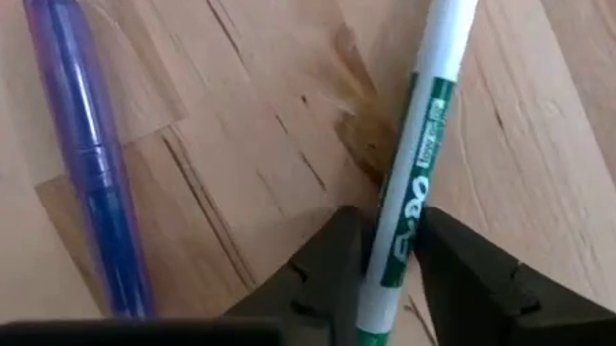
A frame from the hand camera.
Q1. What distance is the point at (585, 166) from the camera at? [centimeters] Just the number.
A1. 8.4

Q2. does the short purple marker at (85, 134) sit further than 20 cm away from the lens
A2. No.

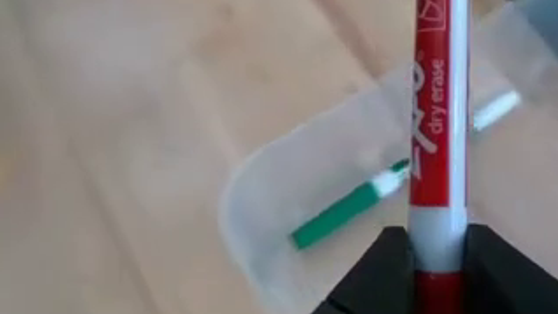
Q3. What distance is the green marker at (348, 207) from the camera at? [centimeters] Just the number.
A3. 26.7

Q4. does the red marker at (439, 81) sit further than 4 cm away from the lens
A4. Yes.

